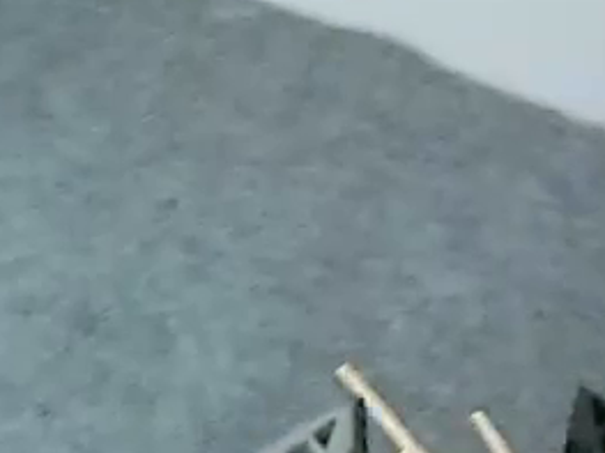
(1) Are the camera and the surface at <63, 70> separated by more than 0.2 m? Return JSON.
Solution: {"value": true}
(2) Work out whether the surface at <65, 339> or the surface at <127, 81> is the more distant one. Return JSON.
Solution: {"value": "surface at <127, 81>"}
(3) Compute the depth of the surface at <97, 155> in camera coordinates. Report lengths in meters. Return JSON.
Solution: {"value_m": 0.443}
(4) I need the actual distance from the surface at <51, 129> to the surface at <63, 70>, not the on-screen one. Report lengths in meters. Return JSON.
Solution: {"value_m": 0.031}
(5) So which is further, the surface at <37, 392> or the surface at <51, 129>? Return JSON.
Solution: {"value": "surface at <51, 129>"}
(6) Quick one: depth of the surface at <539, 164>, in meters? Return JSON.
Solution: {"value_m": 0.468}
(7) Could you tell me how far apart the surface at <97, 155> and the surface at <65, 339> really are, in meters? Return JSON.
Solution: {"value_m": 0.084}
